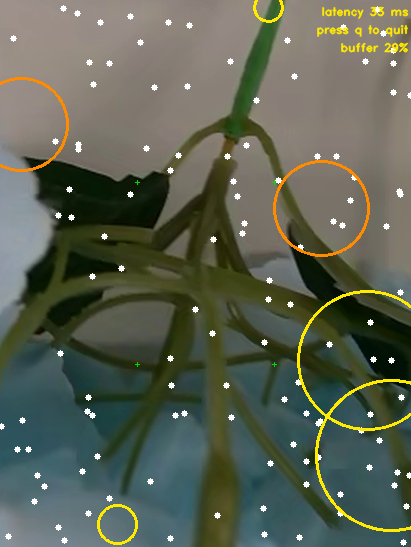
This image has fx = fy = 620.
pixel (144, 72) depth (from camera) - 160 mm
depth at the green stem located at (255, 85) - 164 mm
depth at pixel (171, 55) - 163 mm
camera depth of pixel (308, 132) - 167 mm
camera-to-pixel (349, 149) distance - 169 mm
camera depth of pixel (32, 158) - 152 mm
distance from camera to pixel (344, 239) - 164 mm
